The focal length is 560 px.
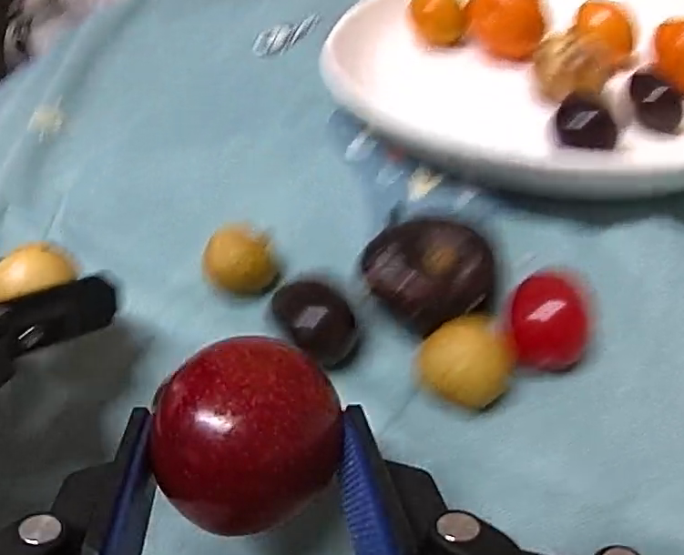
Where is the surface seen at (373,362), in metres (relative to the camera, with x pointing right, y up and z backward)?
(0.011, -0.027, -0.179)

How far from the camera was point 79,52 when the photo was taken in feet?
1.46

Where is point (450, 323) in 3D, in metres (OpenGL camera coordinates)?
(0.032, -0.013, -0.163)

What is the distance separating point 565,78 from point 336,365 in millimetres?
166

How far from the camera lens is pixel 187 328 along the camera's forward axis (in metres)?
0.21

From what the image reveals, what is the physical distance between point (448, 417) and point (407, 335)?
33 millimetres

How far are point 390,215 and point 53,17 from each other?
980 mm

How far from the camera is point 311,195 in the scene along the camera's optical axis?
0.24 metres

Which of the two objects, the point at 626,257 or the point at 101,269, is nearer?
the point at 626,257

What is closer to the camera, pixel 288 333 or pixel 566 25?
pixel 288 333

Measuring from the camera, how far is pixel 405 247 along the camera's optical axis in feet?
0.60

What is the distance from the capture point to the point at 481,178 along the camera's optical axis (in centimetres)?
22.2

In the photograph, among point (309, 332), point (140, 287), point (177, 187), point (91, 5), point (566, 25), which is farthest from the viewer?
point (91, 5)

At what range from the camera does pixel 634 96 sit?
0.22 meters

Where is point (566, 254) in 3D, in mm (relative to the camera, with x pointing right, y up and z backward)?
(82, 8, -193)

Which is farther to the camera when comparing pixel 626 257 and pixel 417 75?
pixel 417 75

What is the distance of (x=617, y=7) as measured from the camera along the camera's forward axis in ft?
0.81

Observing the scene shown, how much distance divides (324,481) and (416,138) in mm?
140

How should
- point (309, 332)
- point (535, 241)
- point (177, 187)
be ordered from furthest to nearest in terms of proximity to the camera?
point (177, 187) → point (535, 241) → point (309, 332)

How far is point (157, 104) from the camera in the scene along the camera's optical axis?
0.35 meters

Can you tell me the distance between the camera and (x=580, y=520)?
12.8 centimetres

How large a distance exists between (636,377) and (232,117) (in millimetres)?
251

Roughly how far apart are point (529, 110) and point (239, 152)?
148 millimetres
